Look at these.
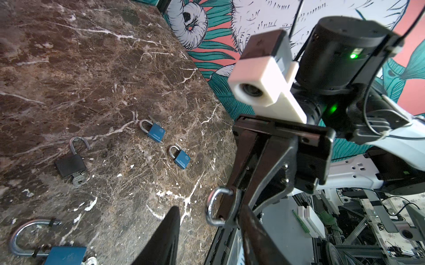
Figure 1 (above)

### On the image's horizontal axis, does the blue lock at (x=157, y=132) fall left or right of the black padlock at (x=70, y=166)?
Right

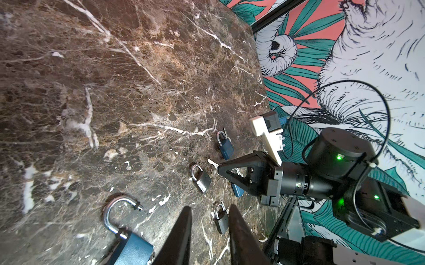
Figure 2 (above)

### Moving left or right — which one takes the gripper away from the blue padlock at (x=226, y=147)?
Left

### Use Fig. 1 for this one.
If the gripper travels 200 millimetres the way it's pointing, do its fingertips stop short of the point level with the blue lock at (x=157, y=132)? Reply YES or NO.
YES

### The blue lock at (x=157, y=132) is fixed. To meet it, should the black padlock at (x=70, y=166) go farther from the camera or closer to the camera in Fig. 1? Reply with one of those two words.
Farther

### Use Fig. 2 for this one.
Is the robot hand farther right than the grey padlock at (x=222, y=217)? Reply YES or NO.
NO

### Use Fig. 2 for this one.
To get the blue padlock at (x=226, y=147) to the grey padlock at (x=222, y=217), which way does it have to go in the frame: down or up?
Down

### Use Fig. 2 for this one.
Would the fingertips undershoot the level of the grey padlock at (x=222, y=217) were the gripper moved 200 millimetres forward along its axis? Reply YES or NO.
NO

